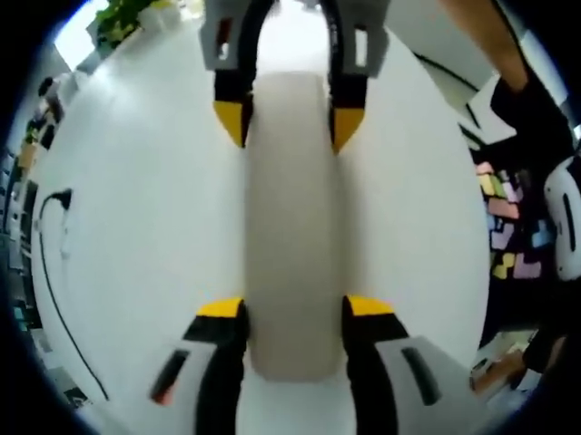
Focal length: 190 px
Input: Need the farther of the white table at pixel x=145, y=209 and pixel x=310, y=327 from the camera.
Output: The white table at pixel x=145, y=209, it's more distant.
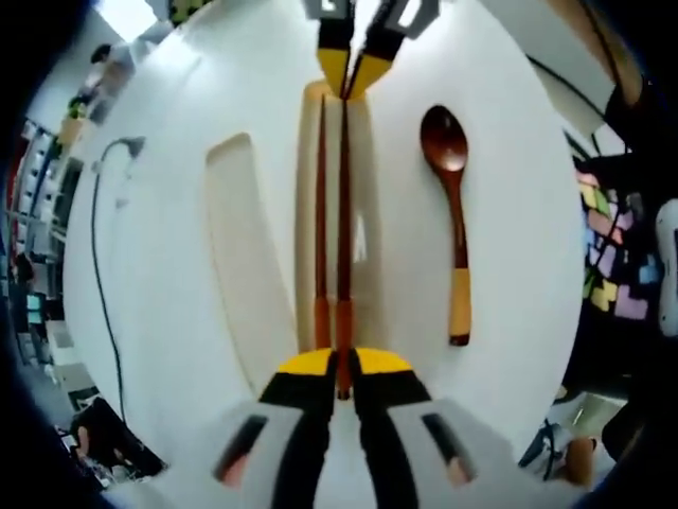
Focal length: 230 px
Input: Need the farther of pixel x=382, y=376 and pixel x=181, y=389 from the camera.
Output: Pixel x=181, y=389, it's more distant.
